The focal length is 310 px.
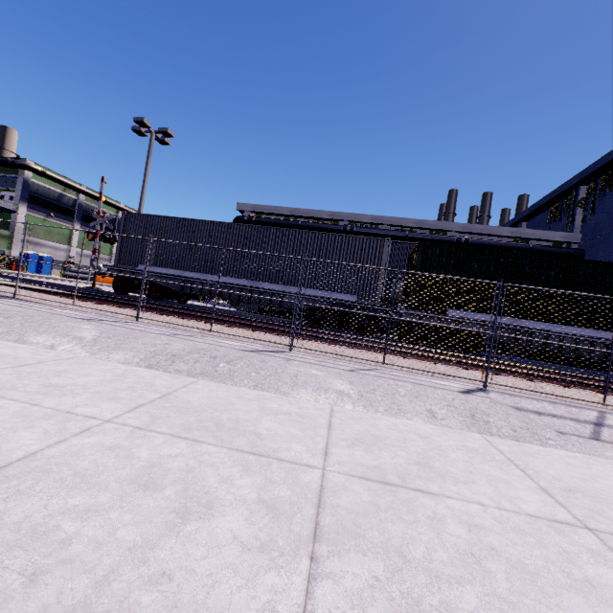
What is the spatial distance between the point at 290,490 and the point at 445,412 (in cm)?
408

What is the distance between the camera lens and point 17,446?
4.88 ft

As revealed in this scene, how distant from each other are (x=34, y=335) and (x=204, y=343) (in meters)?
2.84

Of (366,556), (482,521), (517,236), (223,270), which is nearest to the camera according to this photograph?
(366,556)

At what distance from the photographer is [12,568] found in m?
0.89

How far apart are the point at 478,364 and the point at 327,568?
300 inches

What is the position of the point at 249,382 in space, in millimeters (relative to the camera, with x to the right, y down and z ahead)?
(-843, 1127, 4535)

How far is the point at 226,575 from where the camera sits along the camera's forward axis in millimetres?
979

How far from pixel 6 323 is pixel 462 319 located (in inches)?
493

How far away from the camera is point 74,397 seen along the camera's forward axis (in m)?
2.17

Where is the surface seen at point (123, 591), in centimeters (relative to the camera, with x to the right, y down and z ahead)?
(-52, 81, 88)

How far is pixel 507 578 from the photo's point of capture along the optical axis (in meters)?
1.15

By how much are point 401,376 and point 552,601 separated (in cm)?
512

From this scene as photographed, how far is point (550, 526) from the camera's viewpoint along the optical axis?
5.01 feet

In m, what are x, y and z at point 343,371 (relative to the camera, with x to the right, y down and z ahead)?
(0.69, 1.21, 5.71)

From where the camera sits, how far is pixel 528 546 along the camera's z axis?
1.35 m

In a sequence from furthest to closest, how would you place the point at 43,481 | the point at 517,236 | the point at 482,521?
the point at 517,236
the point at 482,521
the point at 43,481

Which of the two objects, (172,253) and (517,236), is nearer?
(172,253)

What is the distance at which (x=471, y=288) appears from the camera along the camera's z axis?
11.3 metres

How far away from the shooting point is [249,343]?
7414 mm

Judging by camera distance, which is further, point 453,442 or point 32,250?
point 32,250

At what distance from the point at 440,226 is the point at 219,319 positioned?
82.3 ft

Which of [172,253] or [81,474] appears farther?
[172,253]
